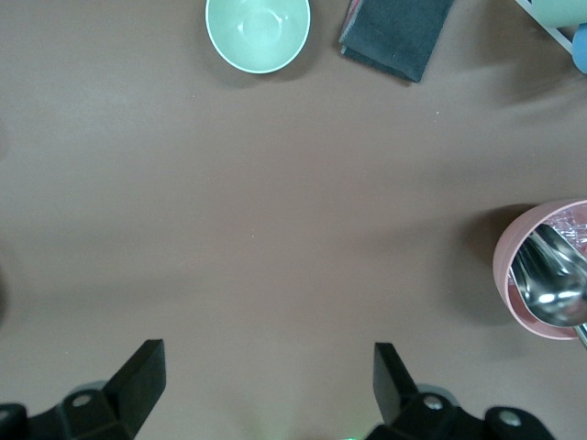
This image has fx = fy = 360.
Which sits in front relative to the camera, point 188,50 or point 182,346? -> point 188,50
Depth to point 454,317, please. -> roughly 22.4 inches
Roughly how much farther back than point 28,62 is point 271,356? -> roughly 4.8 inches
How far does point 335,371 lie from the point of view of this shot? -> roughly 23.3 inches
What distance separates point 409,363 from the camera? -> roughly 23.2 inches
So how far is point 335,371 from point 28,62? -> roughly 25.0 inches
